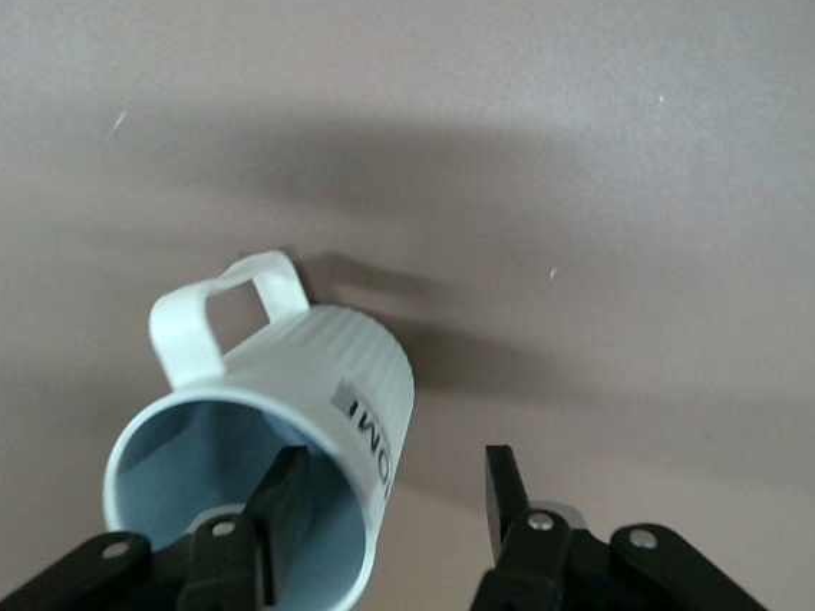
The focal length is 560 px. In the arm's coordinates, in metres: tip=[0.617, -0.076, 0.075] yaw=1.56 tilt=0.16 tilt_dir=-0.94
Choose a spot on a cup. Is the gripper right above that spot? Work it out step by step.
Cup: pixel (330, 367)
Where the gripper would land: (397, 471)
Error right in the image ~ -0.022 m
Error up in the image ~ 0.026 m
Image right, in the arm's axes = (cos(yaw), sin(yaw)) = (cos(1.56), sin(1.56)) = (0.011, 1.000)
Image up, in the arm's axes = (-sin(yaw), cos(yaw)) = (-1.000, 0.011)
Move = error right * image right + error up * image up = -0.022 * (0.011, 1.000) + 0.026 * (-1.000, 0.011) = (-0.026, -0.022) m
Target = tip + move = (0.617, -0.076) + (-0.026, -0.022) = (0.591, -0.098) m
Distance to move = sqrt((-0.026)**2 + (-0.022)**2) = 0.034 m
Lined up (within 0.02 m)? 0.034 >= 0.02, so no
